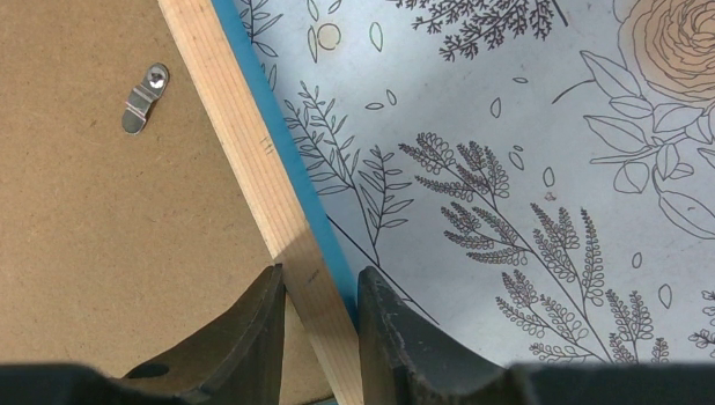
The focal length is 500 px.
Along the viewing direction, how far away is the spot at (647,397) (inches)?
roughly 1.3 in
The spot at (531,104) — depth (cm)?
roughly 14.5 cm
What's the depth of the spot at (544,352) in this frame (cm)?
roughly 15.5 cm
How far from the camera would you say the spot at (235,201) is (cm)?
roughly 15.3 cm
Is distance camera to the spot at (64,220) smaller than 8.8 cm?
no
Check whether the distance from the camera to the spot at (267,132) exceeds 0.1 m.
yes
